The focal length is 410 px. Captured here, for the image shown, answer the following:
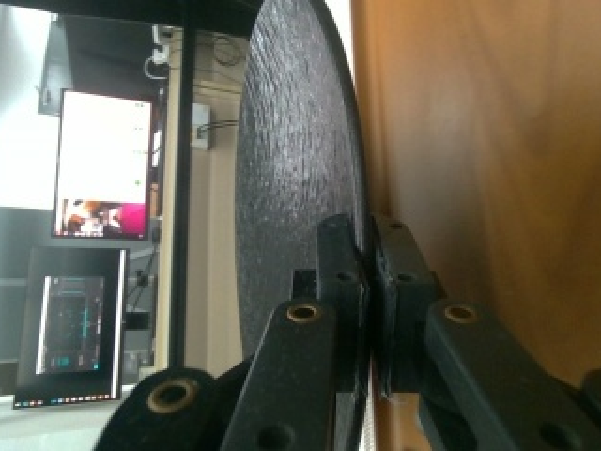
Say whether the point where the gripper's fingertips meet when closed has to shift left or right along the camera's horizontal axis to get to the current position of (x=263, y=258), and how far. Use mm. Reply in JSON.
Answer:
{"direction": "left", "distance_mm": 35}

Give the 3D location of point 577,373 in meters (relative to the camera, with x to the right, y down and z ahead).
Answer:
(0.092, 0.049, 0.131)

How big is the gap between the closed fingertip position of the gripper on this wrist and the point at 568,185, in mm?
84

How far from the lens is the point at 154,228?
1.67 metres

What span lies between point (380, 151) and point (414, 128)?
0.04m

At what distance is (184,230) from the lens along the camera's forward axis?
1.17 metres

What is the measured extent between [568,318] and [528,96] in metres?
0.08

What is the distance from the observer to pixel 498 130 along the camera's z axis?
16.8 cm

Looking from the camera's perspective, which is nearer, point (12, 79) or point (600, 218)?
point (600, 218)

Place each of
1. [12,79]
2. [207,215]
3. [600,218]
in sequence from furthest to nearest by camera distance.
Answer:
[12,79] → [207,215] → [600,218]

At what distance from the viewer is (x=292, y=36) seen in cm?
17.1

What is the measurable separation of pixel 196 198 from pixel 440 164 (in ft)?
4.50

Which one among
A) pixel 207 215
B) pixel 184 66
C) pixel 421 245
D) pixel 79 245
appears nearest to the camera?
pixel 421 245

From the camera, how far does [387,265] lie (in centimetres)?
8.3

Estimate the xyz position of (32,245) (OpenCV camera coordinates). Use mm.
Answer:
(-1162, 85, 1814)

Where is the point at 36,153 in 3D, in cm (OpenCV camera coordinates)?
(-219.7, -60.4, 347.7)

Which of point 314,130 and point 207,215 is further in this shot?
point 207,215

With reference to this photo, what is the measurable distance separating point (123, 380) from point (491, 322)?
1.92 metres

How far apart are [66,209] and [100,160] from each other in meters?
0.24

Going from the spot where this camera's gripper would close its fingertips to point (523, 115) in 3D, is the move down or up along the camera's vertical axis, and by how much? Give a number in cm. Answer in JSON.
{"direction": "up", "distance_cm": 5.1}

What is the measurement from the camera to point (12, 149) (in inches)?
134.85

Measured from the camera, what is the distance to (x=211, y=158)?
154.6 cm

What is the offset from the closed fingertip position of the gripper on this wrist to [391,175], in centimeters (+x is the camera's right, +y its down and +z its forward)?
(4.2, -3.8, 13.7)

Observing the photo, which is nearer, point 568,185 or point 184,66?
point 568,185

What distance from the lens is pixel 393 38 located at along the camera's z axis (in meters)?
0.26

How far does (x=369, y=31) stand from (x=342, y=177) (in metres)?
0.20

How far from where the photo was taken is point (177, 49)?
160.8 cm
